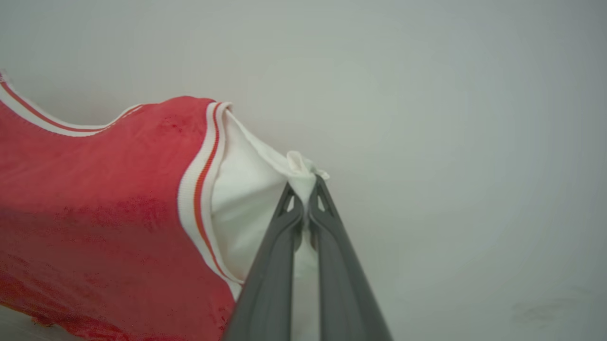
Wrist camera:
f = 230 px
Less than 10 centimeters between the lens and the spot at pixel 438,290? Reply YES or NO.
NO
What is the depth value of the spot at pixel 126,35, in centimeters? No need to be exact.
Close to 23 centimeters.
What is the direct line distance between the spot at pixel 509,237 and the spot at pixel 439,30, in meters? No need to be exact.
Around 0.25 meters.
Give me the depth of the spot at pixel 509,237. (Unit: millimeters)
The camera is 269 millimeters from the spot at pixel 509,237.
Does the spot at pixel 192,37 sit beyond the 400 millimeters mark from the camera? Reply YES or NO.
NO
